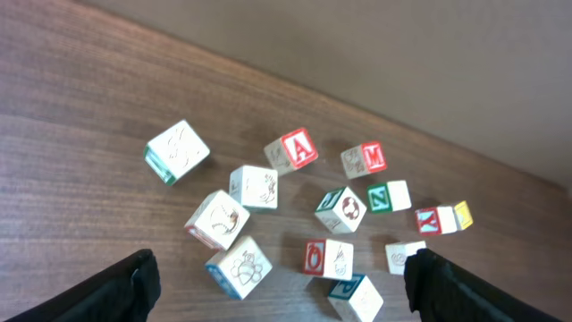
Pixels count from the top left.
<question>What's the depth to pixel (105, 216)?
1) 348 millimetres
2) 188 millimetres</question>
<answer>2) 188 millimetres</answer>
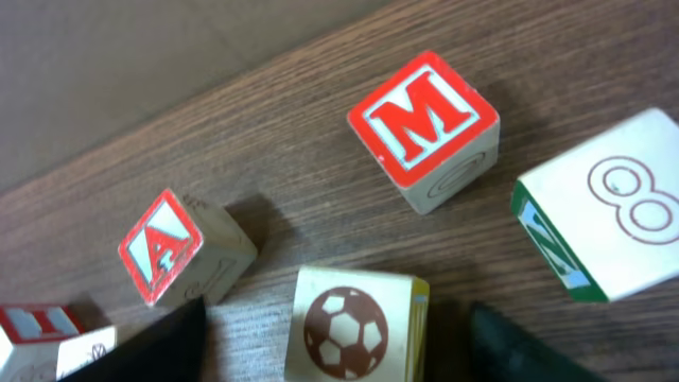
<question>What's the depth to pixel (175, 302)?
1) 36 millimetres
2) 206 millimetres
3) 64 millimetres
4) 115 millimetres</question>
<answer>4) 115 millimetres</answer>
